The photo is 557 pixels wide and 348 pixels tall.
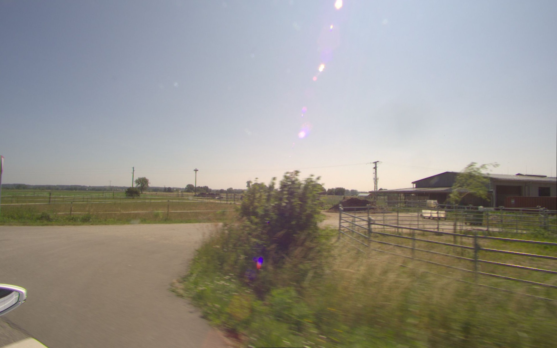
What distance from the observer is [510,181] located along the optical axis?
149ft

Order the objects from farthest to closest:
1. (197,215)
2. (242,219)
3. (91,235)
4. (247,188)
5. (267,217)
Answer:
(197,215) > (91,235) > (247,188) > (242,219) > (267,217)

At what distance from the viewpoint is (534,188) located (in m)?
47.5

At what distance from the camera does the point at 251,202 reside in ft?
27.8

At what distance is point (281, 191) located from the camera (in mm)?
6295

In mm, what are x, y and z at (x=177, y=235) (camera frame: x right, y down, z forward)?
(-3748, 1986, 10516)

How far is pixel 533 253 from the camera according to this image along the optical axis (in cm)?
1386

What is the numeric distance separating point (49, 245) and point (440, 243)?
1707cm

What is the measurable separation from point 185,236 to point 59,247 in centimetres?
381

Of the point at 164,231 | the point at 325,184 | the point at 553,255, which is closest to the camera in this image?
the point at 325,184

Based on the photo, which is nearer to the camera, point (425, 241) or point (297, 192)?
point (297, 192)

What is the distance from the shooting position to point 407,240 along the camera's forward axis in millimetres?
16183

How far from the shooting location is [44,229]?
405 inches

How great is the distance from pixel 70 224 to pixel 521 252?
2119 cm

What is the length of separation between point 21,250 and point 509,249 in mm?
19748

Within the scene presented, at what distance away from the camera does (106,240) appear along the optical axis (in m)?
8.44

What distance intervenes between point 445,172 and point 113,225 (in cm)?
5709

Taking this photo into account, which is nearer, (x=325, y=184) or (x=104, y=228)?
(x=325, y=184)

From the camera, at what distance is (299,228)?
591 centimetres

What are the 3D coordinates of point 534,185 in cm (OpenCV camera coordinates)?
(4261, 95, 4753)

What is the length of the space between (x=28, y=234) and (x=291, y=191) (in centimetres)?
897

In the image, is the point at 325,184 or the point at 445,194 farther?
the point at 445,194

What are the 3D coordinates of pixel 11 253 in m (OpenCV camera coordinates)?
(-5.96, 1.59, 6.35)
